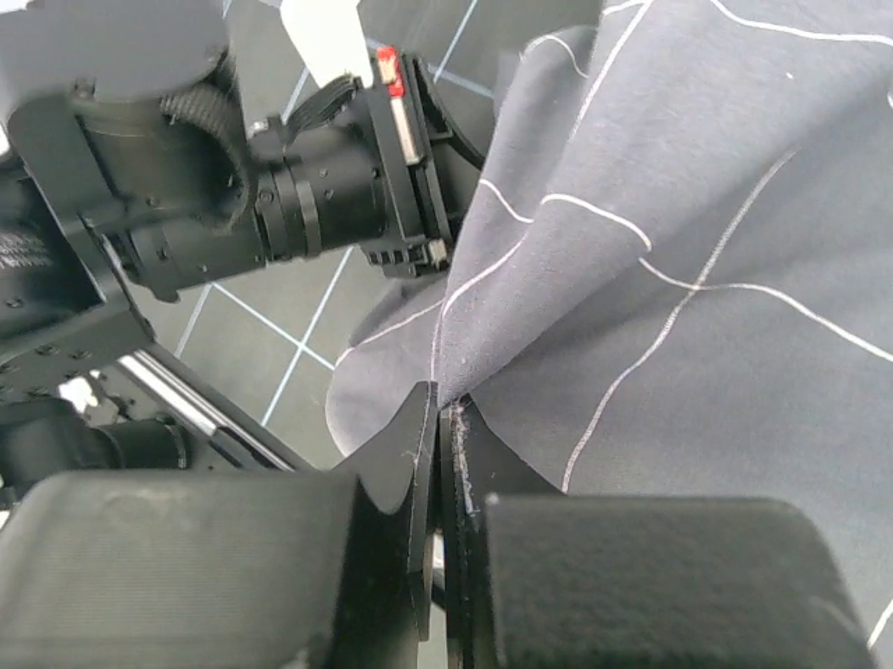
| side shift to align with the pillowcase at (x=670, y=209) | Right 0.07 m |
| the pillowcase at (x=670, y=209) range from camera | 0.17 m |
